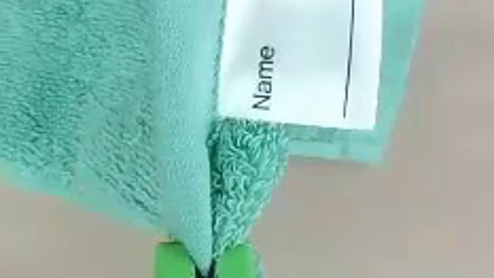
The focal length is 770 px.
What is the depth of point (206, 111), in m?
0.139
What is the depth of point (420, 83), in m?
0.300
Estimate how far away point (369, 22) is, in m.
0.137
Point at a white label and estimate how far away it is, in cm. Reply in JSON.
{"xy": [304, 20], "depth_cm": 13.7}
